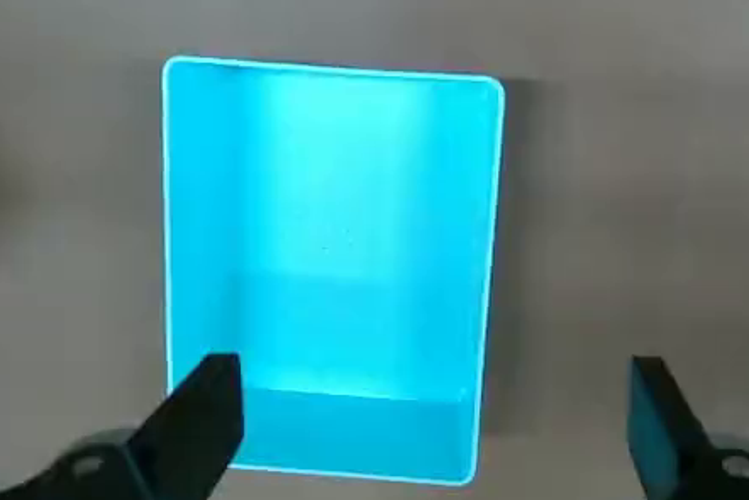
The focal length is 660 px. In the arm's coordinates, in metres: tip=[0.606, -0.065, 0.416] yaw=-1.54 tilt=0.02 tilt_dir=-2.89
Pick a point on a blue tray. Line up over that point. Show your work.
Blue tray: at (329, 190)
Going straight down, the gripper lands at: (470, 141)
Error right in the image ~ -0.122 m
Error up in the image ~ -0.043 m
Image right, in the arm's axes = (cos(yaw), sin(yaw)) = (cos(-1.54), sin(-1.54)) = (0.031, -1.000)
Image up, in the arm's axes = (-sin(yaw), cos(yaw)) = (1.000, 0.031)
Move = error right * image right + error up * image up = -0.122 * (0.031, -1.000) + (-0.043) * (1.000, 0.031) = (-0.047, 0.121) m
Goal = tip + move = (0.606, -0.065) + (-0.047, 0.121) = (0.559, 0.056) m
Length of the move = sqrt((-0.047)**2 + 0.121**2) = 0.130 m
Lined up before moving (within 0.02 m)? 0.130 >= 0.02, so no
